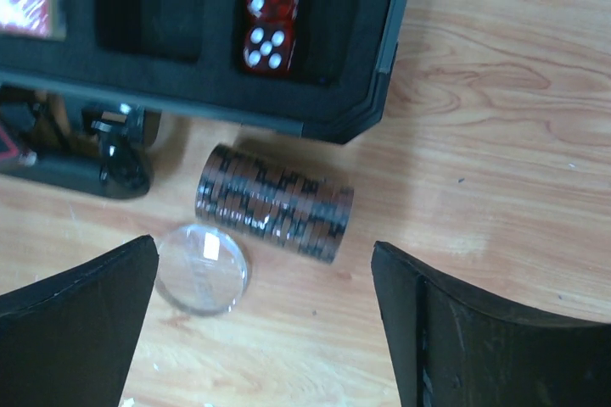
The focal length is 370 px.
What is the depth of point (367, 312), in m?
0.211
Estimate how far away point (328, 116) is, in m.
0.131
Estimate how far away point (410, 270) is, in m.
0.104
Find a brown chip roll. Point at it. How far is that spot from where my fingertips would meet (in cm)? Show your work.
Where the fingertips would meet: at (262, 245), depth ≈ 14.9 cm
Brown chip roll: at (259, 198), depth ≈ 16.9 cm
Forward = object depth - fingertip depth = 16.9 - 14.9 = 2.0 cm
Right of the fingertips ≈ -0.2 cm
Down from the fingertips ≈ -1.9 cm
Straight-line distance = sqrt(forward^2 + right^2 + down^2) = sqrt(2.0^2 + (-0.2)^2 + (-1.9)^2) = 2.8 cm
